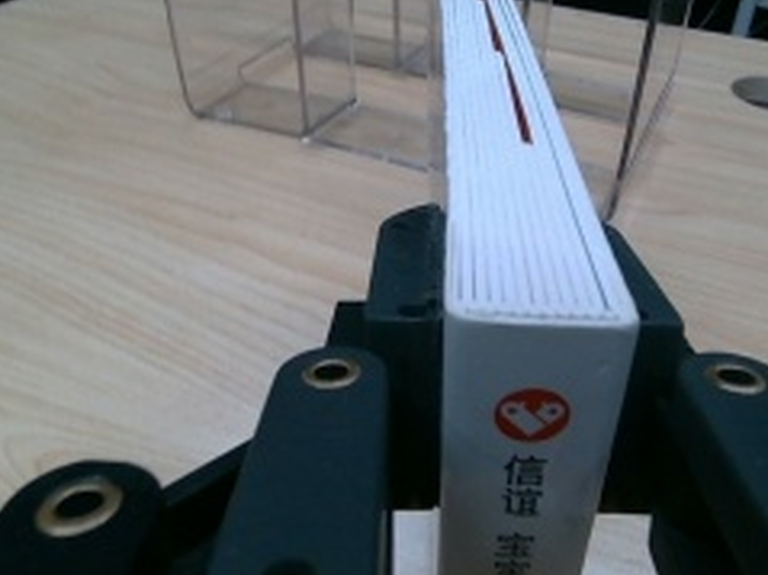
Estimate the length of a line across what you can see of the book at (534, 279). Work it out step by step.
True size ≈ 1.9 cm
Edges: (444, 281), (624, 279)
Size in the image = sqrt((624 - 444)^2 + (281 - 279)^2) = 180 px
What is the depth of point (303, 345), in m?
0.252
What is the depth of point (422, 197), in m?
0.327
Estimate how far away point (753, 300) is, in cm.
27.2
